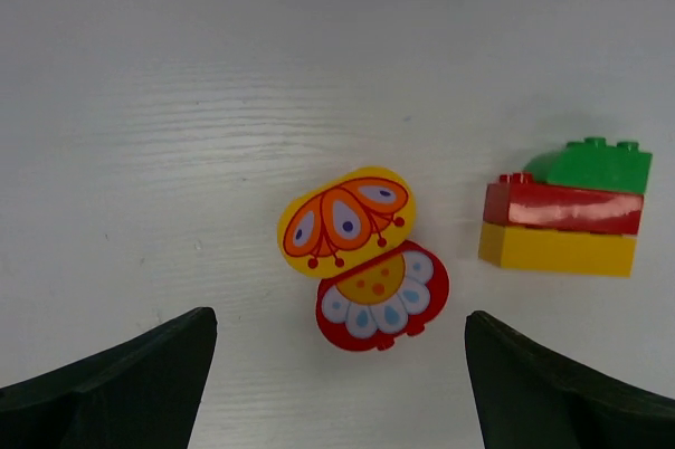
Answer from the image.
Operator: Do you know how far the fingertips are from the green brick?
Robot: about 13.5 centimetres
